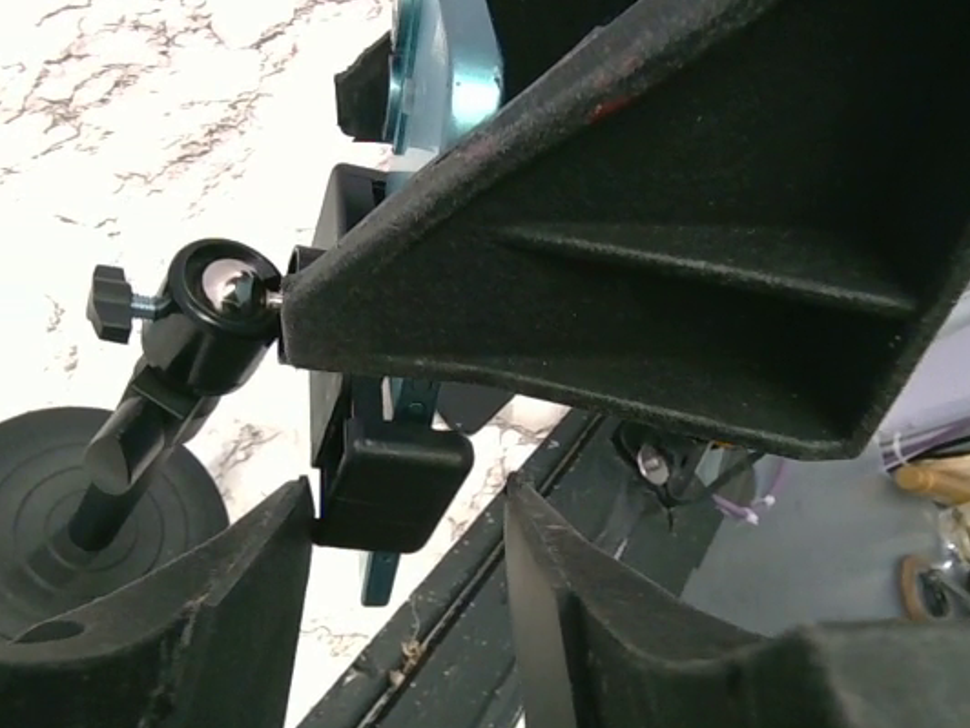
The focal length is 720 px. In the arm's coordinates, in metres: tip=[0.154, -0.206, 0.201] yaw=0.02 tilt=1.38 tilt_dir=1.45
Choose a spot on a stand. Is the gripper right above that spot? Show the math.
Stand: pixel (62, 502)
Going straight down, the gripper lands at: (408, 500)
Offset right in the image ≈ -0.045 m
Offset up in the image ≈ 0.039 m
Image right, in the arm's axes = (cos(yaw), sin(yaw)) = (cos(0.02), sin(0.02)) = (1.000, 0.020)
Image up, in the arm's axes = (-sin(yaw), cos(yaw)) = (-0.020, 1.000)
Move = offset right · image right + offset up · image up = -0.045 · (1.000, 0.020) + 0.039 · (-0.020, 1.000) = (-0.046, 0.038) m
Goal = tip + move = (0.154, -0.206) + (-0.046, 0.038) = (0.108, -0.168) m
Length of the move = √((-0.046)² + 0.038²) = 0.060 m
Lined up (within 0.02 m)? 0.060 ≥ 0.02, so no
